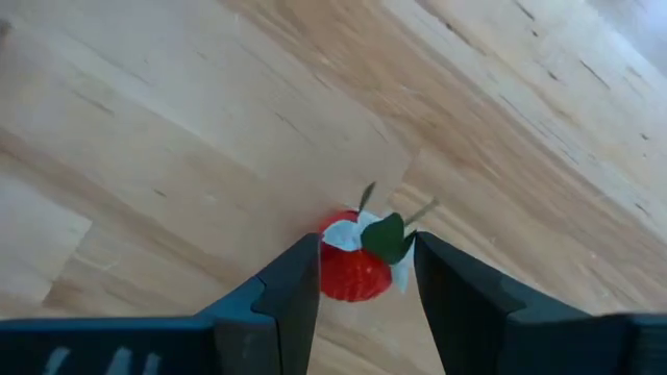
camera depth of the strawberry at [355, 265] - 0.123 m
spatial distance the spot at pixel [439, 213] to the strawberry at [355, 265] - 0.044 m
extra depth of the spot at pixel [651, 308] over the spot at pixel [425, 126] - 0.034 m
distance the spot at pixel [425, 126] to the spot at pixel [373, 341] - 0.093 m
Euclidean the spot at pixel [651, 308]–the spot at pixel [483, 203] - 0.113 m
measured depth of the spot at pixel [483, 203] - 0.145 m
